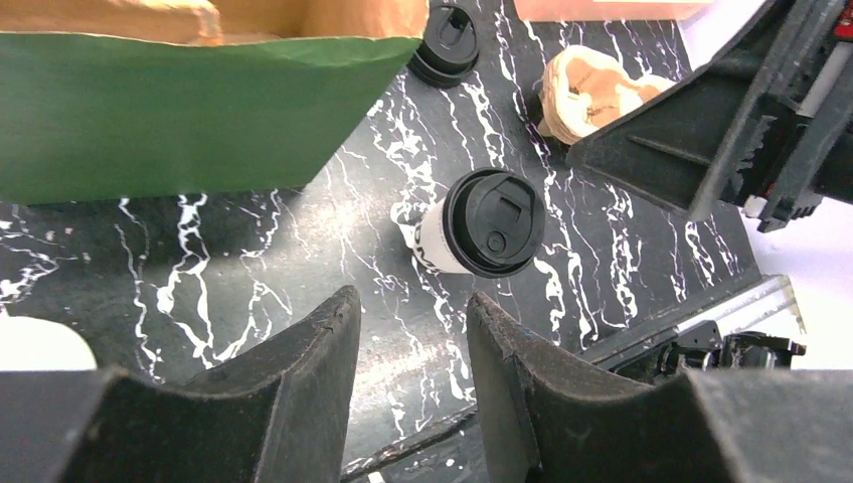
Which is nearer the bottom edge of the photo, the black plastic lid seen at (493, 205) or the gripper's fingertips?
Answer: the gripper's fingertips
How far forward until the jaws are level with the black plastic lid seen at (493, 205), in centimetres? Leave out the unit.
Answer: 15.3
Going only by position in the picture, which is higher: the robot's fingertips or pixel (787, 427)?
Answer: the robot's fingertips
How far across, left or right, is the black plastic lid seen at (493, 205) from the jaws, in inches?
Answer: 2.3 to the right
